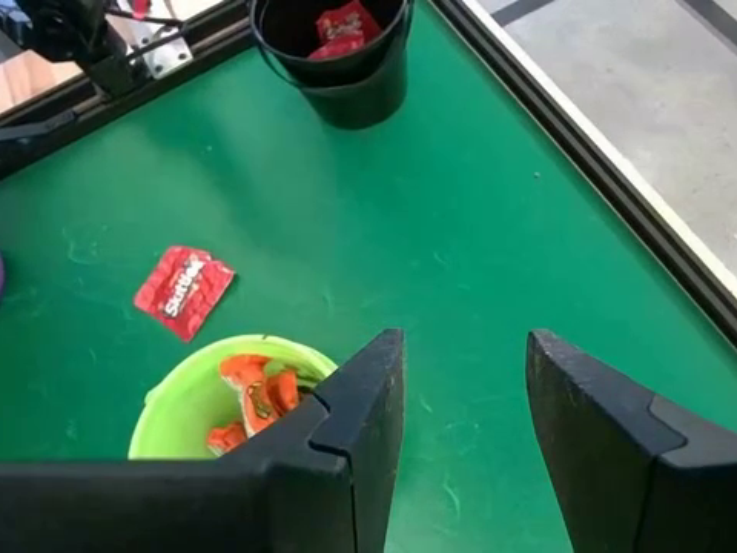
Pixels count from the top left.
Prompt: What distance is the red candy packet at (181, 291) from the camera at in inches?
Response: 18.9 inches

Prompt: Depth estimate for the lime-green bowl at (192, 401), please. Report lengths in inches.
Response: 14.1 inches

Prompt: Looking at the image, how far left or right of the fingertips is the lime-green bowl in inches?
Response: left by 7.2 inches

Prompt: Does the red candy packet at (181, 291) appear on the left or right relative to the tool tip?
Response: left

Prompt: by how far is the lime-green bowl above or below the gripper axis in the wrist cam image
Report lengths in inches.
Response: down by 6.1 inches

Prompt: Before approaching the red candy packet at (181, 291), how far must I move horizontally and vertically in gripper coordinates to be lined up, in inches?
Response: left by 9.8 inches; down by 5.0 inches

